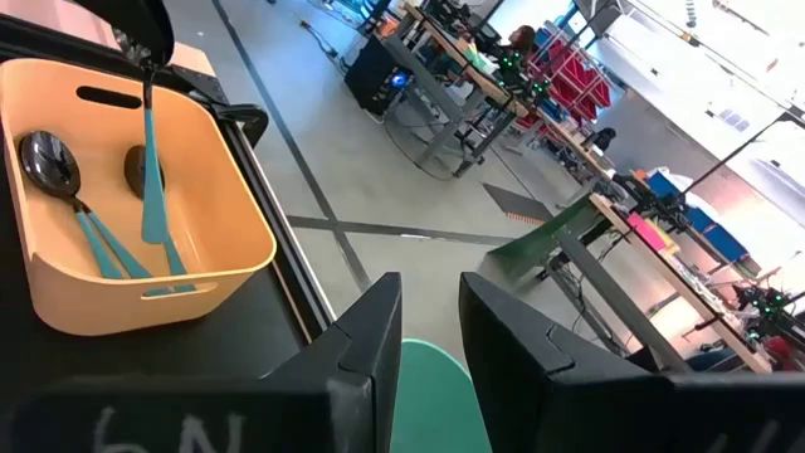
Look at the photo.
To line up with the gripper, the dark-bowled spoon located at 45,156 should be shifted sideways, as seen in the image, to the right.
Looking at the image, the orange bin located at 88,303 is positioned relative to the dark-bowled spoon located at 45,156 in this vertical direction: down.
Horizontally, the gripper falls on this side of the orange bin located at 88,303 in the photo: right
